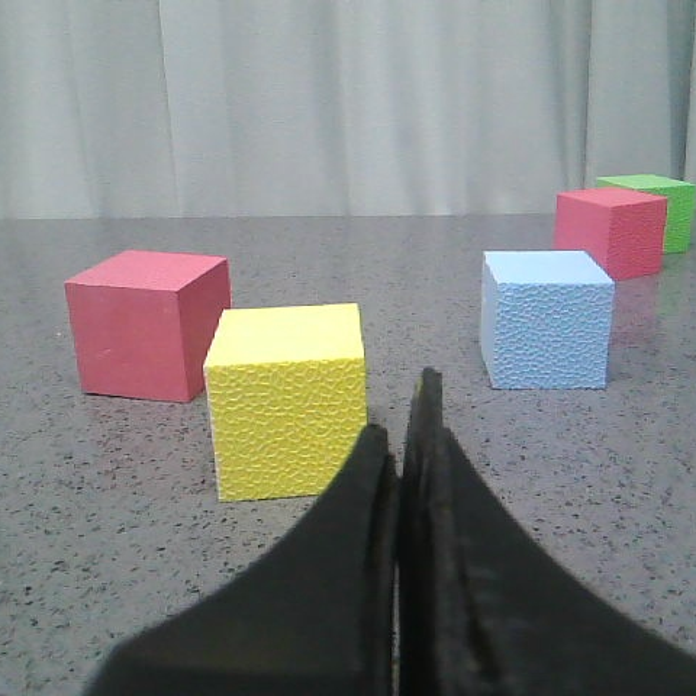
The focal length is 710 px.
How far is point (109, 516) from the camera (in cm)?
27.6
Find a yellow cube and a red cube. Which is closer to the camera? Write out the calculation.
Yellow cube: at (289, 399), depth ≈ 27.1 cm
Red cube: at (145, 321), depth ≈ 35.0 cm
Depths: 27.1 < 35.0
Closer to the camera: yellow cube
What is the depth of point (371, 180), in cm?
76.2
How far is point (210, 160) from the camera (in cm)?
74.7
